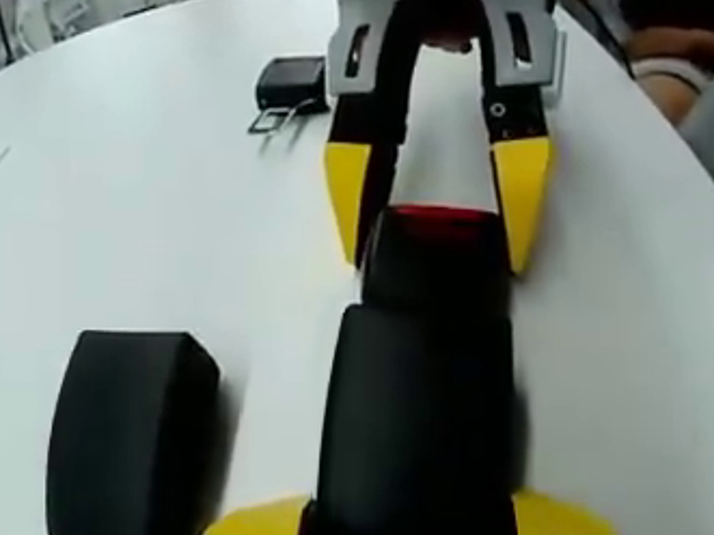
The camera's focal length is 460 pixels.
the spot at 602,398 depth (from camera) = 13cm
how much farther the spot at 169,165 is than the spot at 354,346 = 14cm
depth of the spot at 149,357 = 13cm
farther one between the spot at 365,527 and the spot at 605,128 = the spot at 605,128
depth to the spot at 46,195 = 26cm
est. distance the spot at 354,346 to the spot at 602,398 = 9cm
